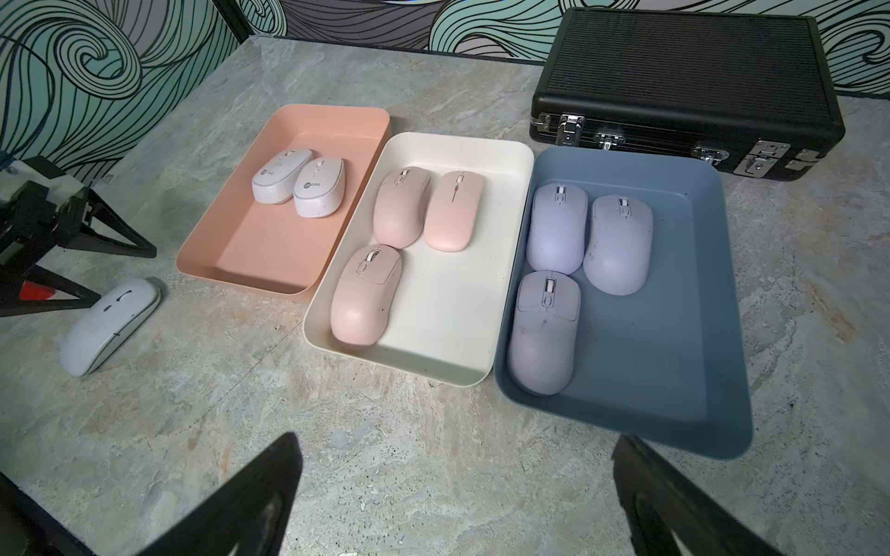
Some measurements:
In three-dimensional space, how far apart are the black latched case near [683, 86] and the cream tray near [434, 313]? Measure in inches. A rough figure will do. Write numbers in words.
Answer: Fifteen inches.
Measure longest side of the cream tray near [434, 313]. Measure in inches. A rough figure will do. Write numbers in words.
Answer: Eleven inches.
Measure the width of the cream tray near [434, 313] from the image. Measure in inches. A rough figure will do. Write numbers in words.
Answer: Eight inches.
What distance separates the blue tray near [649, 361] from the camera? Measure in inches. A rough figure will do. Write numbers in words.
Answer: Eleven inches.
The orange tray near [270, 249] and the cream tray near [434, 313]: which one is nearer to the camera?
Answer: The cream tray.
